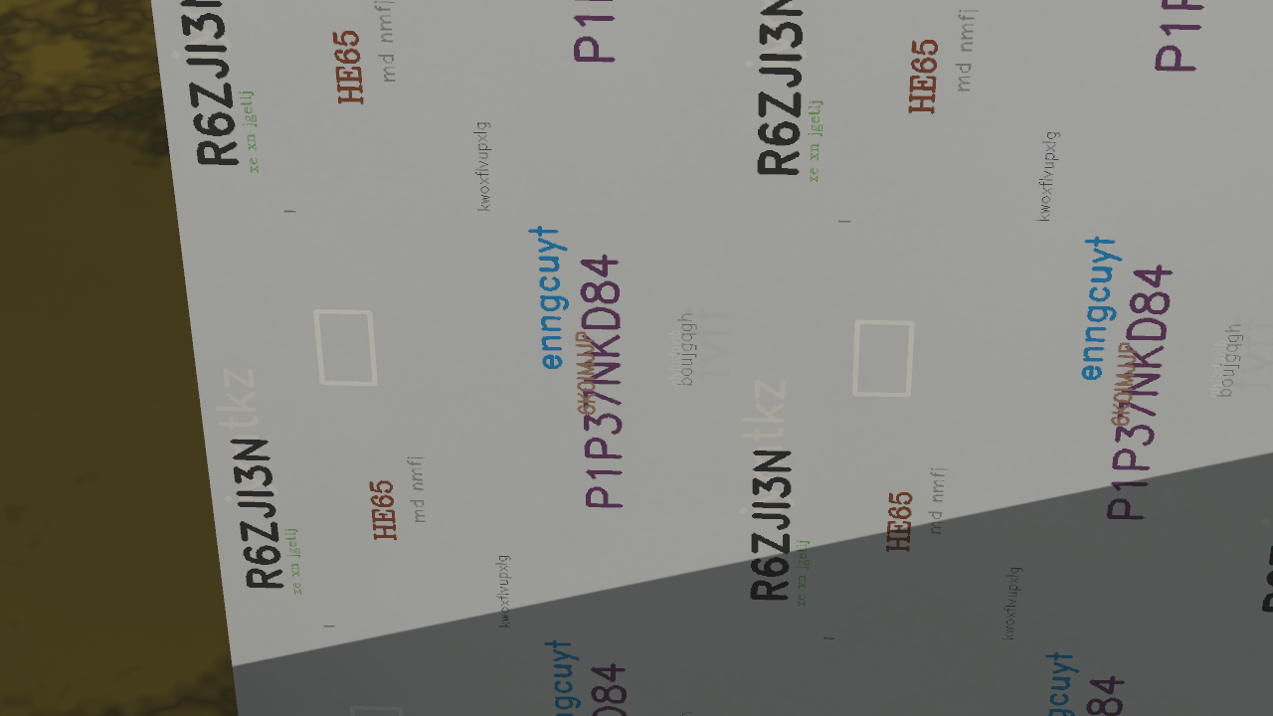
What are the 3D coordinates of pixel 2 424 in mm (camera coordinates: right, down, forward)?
(-125, 13, 596)

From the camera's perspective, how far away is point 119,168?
671 mm

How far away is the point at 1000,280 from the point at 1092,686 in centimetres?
5.7

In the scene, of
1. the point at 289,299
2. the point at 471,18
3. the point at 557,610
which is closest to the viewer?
the point at 471,18

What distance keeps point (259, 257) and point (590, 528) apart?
0.05 metres

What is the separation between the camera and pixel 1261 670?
335 millimetres

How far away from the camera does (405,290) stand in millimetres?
309

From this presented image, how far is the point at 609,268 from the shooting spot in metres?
0.31

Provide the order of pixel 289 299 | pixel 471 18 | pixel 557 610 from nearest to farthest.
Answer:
pixel 471 18, pixel 289 299, pixel 557 610

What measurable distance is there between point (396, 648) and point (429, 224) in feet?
0.19

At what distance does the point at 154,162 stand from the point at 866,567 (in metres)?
0.38

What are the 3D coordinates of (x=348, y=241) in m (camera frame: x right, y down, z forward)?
(-0.029, -0.012, 0.306)

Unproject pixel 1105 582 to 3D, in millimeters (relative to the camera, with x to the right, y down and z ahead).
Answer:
(51, 24, 328)

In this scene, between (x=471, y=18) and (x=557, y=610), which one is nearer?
(x=471, y=18)

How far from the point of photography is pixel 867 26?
0.29 meters

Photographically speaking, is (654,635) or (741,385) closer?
(741,385)

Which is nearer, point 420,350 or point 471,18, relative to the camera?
point 471,18

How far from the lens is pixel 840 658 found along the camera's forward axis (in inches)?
13.25

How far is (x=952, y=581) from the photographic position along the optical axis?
329 mm

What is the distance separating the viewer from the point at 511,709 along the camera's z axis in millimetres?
344

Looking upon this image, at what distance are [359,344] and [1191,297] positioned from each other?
8.6 centimetres

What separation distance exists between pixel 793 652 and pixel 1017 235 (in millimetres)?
61

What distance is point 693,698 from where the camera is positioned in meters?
0.34
